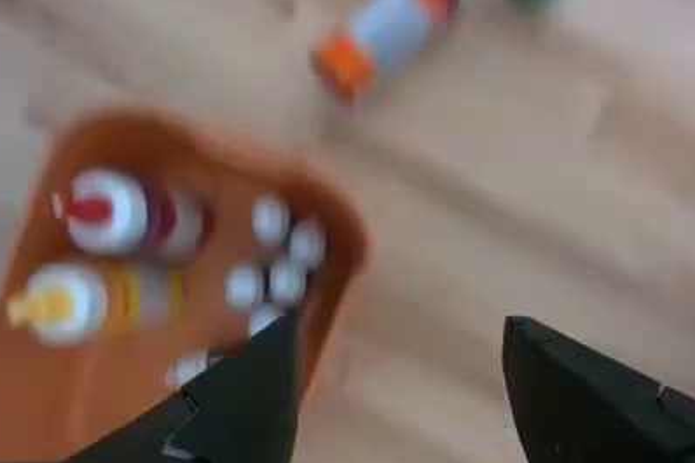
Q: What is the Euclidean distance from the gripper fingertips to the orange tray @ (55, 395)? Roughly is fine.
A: The fingertips are 26 cm from the orange tray @ (55, 395).
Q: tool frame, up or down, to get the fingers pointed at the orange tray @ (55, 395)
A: In the gripper frame, pointing straight at the orange tray @ (55, 395) requires the gripper to move down.
